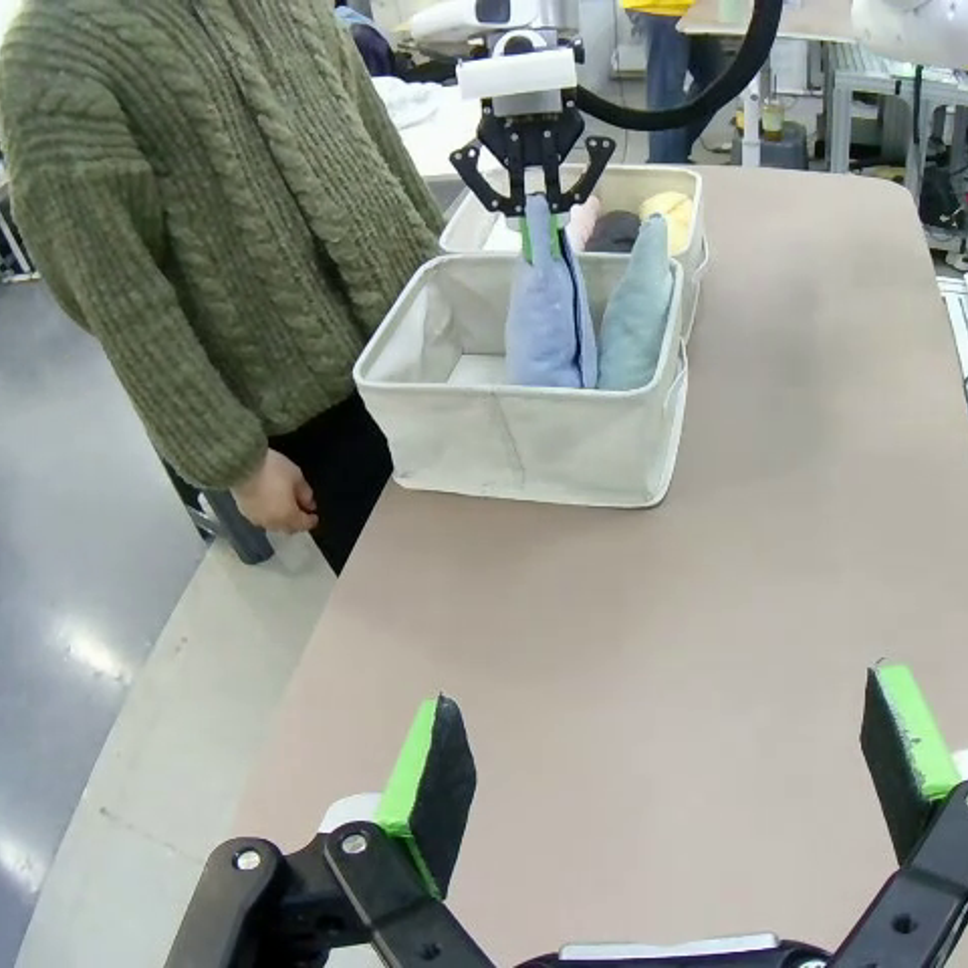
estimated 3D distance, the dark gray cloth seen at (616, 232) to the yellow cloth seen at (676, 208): 0.09 m
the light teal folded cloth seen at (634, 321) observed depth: 0.65 m
